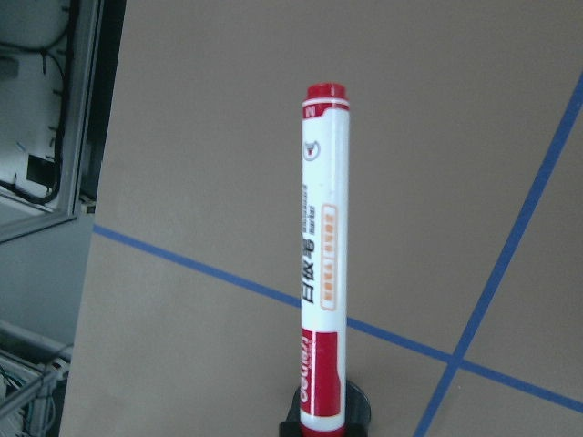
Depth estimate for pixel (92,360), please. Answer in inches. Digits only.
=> 19.9
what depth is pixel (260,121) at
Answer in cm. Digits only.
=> 39.4
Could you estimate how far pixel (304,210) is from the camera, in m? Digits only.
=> 0.126
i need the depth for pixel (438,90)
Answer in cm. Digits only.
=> 35.3
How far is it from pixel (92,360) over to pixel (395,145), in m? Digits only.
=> 0.427
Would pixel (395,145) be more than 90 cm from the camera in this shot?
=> No.
